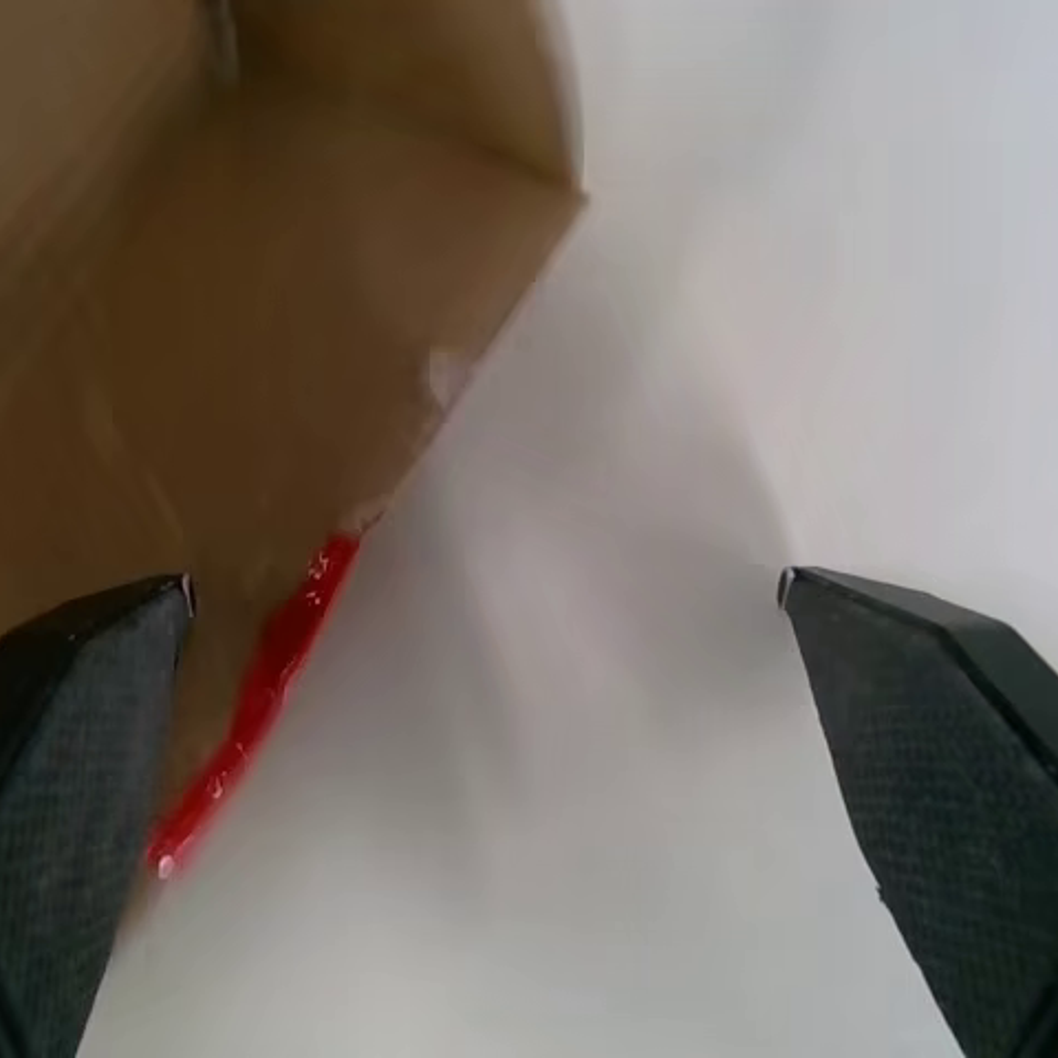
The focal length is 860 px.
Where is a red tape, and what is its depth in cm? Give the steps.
Location: (292, 629)
Edge pixels: (160, 876), (343, 536)
Span in the image = √((343 - 160)² + (876 - 536)²) = 386 px
Actual span ≈ 4.4 cm
Depth = focal length · actual span / span in the image = 860 · 4.4 / 386 = 9.8 cm
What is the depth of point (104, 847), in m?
0.075
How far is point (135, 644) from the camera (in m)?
0.083
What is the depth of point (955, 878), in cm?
7.0
